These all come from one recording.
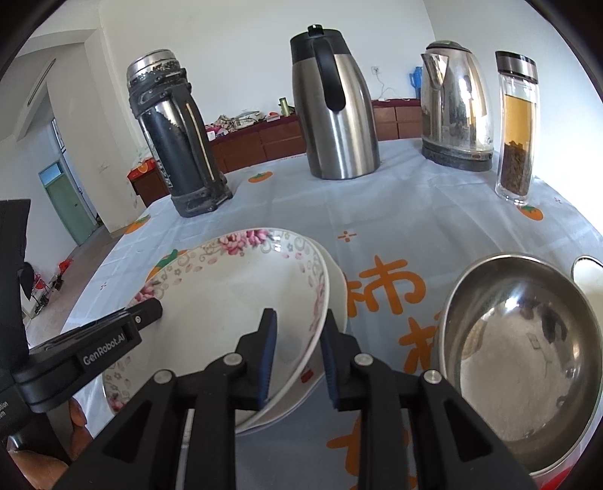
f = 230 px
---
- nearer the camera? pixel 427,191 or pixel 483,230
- Pixel 483,230.
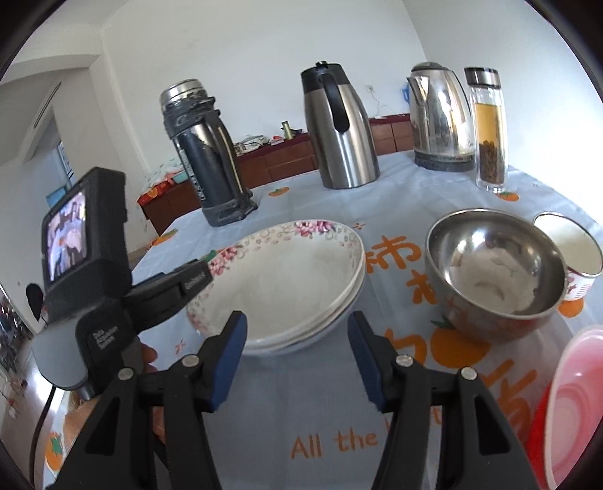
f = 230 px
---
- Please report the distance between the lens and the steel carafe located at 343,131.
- 35.2 centimetres.
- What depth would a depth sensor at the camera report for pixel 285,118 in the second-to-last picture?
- 173.1 centimetres.
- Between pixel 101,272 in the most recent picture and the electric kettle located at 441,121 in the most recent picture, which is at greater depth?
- The electric kettle located at 441,121 in the most recent picture.
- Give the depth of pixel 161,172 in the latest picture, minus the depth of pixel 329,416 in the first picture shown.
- 206.6 centimetres.
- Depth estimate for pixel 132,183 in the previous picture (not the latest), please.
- 205.4 centimetres.
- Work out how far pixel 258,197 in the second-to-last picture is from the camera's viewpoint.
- 37.9 centimetres.
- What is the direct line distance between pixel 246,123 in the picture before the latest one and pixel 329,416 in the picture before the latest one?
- 231.4 centimetres.
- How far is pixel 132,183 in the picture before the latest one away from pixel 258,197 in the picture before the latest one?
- 255.9 centimetres.
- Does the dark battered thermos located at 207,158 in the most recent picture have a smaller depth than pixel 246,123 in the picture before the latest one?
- Yep.
